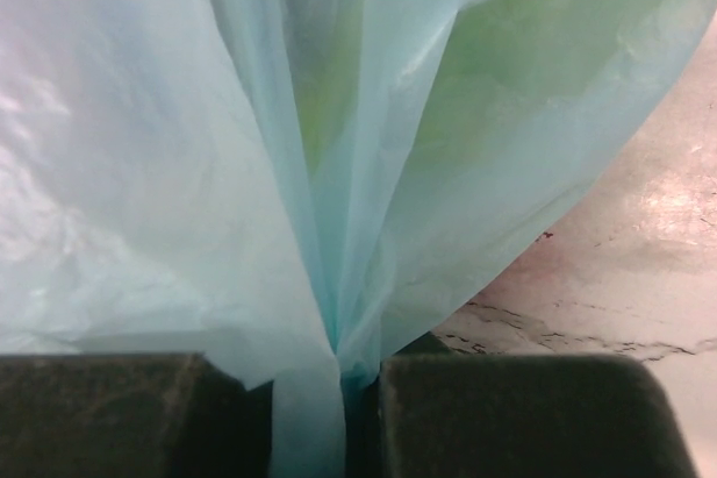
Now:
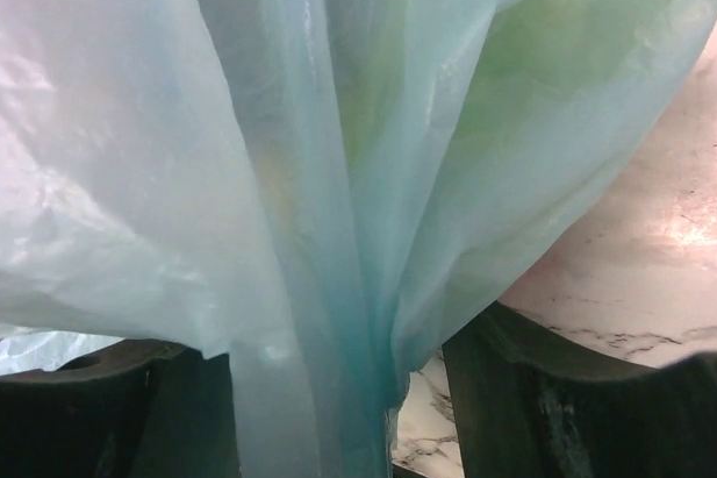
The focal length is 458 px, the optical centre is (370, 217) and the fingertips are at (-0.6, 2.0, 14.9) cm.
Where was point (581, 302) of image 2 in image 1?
[588, 309]
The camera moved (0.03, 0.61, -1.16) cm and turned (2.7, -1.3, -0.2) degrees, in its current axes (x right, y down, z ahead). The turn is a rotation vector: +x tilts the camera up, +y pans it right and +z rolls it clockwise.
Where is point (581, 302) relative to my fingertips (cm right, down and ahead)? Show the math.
Match in image 1: (588, 309)
Lens distortion: small
Corrected for the turn = (588, 309) rotated by (-2.7, 1.3, 0.2) degrees = (603, 334)
Disparity in y = 334 − 302 = 32 px
Pixels from centre = 334 − 217 = 117 px
Depth = (focal length × move down − pixels from centre × move ahead) / disparity = (458 × 0.61 − 117 × (-1.16)) / 32 = (279.38 − (-135.72)) / 32 = 415.1 / 32 = 13.0 cm
Right of the camera = (x − centre x) × depth / focal length = (581 − 370) × 13.0 / 458 = 6.0 cm
Down from the camera = (y − centre y) × depth / focal length = (302 − 217) × 13.0 / 458 = 2.4 cm
From the fingertips = (right, down, depth) − fingertips = (6.0, 2.4, 13.0) − (-0.6, 2.0, 14.9) = (6.6, 0.4, -1.9) cm
Would closing now pinch that exact spot? no
